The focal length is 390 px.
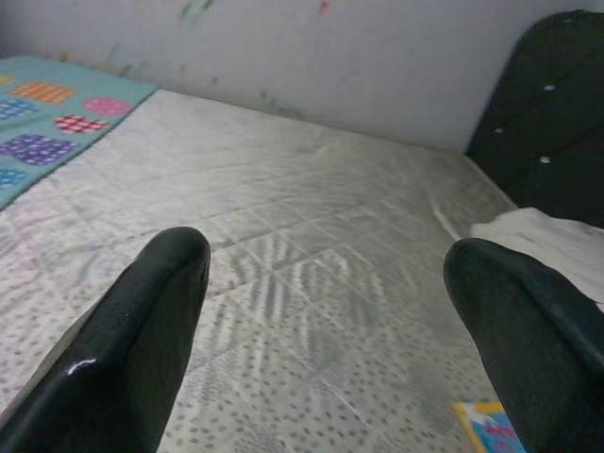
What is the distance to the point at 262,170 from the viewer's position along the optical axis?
1029 millimetres

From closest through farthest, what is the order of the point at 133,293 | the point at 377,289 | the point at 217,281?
the point at 133,293 → the point at 217,281 → the point at 377,289

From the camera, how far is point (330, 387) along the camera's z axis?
51.4 centimetres

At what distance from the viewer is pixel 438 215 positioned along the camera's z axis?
1054mm

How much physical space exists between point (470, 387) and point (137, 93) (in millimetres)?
1283

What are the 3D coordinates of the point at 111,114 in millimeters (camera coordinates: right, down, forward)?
(-560, -320, 1102)

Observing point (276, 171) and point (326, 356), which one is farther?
point (276, 171)

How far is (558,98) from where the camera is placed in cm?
113.9

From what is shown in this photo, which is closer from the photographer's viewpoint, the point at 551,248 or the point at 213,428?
the point at 213,428

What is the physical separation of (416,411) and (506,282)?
0.51 meters

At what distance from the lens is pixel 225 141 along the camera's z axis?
1.14 metres

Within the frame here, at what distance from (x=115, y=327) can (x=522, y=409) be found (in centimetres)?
7.5

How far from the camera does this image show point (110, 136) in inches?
39.21

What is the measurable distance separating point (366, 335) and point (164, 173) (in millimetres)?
598

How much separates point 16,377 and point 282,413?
12.15 inches

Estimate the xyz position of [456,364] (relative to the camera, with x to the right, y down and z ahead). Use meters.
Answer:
(0.237, 0.219, 0.603)

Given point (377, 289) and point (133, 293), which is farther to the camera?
point (377, 289)

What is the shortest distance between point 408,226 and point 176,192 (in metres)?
0.55

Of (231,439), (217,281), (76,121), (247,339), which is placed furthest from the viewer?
(76,121)

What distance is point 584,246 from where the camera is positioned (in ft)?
2.39

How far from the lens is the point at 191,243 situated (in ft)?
0.30

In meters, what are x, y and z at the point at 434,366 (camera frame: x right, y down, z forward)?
(0.198, 0.217, 0.588)

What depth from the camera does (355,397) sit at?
50.9 cm
